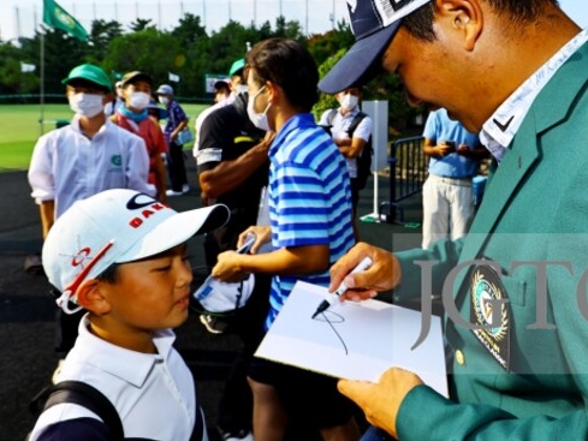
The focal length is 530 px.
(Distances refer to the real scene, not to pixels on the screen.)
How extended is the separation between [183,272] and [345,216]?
946mm

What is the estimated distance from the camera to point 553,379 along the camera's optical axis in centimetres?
90

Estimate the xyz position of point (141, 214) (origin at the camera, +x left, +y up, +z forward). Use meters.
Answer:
(0.47, 0.02, 1.72)

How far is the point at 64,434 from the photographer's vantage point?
137 centimetres

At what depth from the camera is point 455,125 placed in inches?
217

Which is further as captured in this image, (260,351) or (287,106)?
(287,106)

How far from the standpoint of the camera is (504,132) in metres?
1.06

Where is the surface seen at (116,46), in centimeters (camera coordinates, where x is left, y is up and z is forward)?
(1944, 1931, 6039)

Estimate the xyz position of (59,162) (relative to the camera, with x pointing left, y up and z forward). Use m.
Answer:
(1.83, 0.46, 4.41)

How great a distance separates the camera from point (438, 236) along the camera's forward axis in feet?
19.6

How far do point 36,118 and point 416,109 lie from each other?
22.8 meters

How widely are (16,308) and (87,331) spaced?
15.4ft

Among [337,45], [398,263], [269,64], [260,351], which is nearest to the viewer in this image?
[260,351]

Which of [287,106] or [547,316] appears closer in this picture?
[547,316]

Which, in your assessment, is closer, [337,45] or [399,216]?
[399,216]

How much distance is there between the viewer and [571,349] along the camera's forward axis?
2.46 ft

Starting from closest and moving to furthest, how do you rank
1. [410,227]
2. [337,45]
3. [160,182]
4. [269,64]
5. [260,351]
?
[260,351] → [269,64] → [160,182] → [410,227] → [337,45]

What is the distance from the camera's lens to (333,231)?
243 centimetres

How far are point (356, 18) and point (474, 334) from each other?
30.7 inches

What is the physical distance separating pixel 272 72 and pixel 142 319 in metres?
1.34

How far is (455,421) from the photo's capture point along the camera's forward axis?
93 cm

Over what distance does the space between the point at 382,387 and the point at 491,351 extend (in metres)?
0.23

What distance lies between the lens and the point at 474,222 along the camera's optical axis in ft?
3.77
